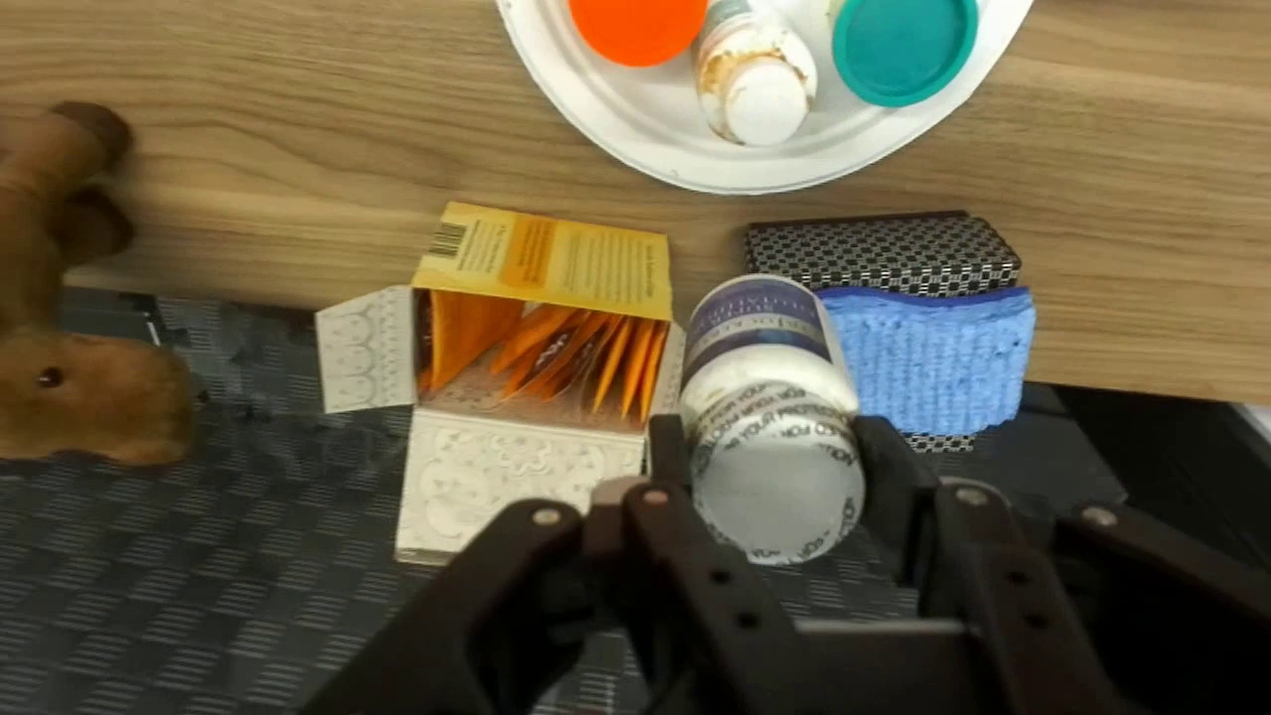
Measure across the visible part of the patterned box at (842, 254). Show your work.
Actual size ≈ 11.7 cm
Endpoints: (746, 254), (1016, 254)
Apparent size = 1016 - 746 = 270 px
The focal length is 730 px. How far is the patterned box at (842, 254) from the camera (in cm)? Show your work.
Distance from the camera = focal length · actual size / apparent size = 730 · 11.7 / 270 = 31.6 cm
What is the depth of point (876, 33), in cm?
26.8
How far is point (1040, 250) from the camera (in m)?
0.38
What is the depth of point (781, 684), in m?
0.07
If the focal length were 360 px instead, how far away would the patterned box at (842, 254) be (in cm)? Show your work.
Distance from the camera = focal length · actual size / apparent size = 360 · 11.7 / 270 = 15.6 cm
